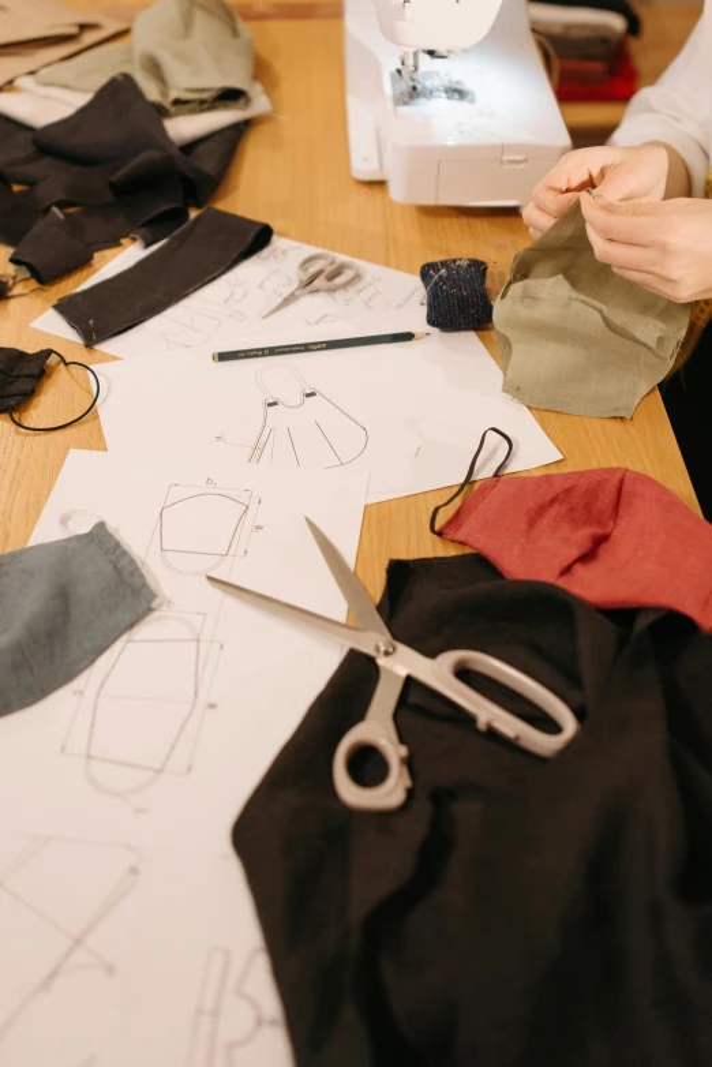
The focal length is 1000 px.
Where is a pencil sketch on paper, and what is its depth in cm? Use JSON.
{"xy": [266, 289], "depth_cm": 70.8}
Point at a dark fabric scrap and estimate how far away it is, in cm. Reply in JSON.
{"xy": [164, 276], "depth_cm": 70.8}
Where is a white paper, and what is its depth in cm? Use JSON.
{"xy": [338, 415], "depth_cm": 63.0}
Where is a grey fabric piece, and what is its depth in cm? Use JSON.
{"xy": [581, 329], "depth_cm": 62.3}
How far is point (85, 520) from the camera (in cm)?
57.8
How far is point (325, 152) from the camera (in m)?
0.83
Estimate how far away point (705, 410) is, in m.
0.82
